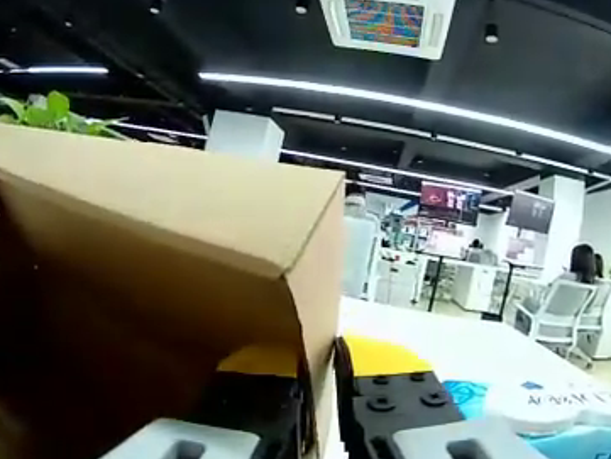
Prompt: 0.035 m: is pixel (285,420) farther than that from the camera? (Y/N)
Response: Y

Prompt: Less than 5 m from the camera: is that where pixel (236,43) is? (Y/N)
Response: Y

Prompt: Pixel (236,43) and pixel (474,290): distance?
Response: 4.37 m

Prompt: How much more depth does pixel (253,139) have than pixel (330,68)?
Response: 1.69 m

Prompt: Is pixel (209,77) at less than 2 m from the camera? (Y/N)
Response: N

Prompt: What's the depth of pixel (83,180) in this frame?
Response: 0.10 m

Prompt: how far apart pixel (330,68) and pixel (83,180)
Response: 3.98 m

